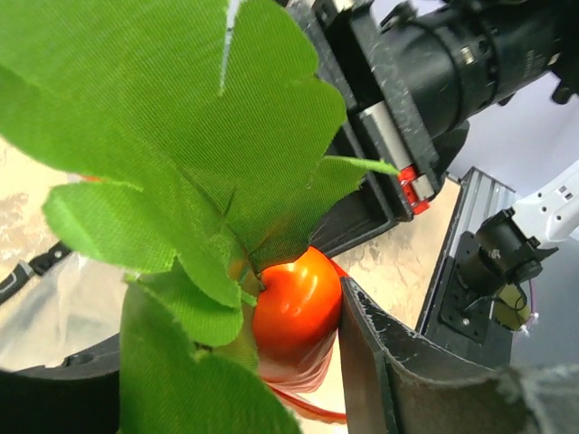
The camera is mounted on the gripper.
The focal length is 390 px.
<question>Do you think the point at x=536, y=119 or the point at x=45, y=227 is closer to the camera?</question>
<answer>The point at x=45, y=227</answer>
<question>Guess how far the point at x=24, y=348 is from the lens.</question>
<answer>About 39.2 centimetres</answer>
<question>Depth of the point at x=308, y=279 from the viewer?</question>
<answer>About 11.5 centimetres</answer>
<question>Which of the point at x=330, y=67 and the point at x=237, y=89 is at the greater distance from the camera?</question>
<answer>The point at x=330, y=67</answer>
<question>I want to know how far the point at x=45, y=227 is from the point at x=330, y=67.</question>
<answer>About 45.3 centimetres</answer>
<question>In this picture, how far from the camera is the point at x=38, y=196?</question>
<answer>About 49.8 centimetres</answer>
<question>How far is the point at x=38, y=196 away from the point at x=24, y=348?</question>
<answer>About 19.7 centimetres</answer>
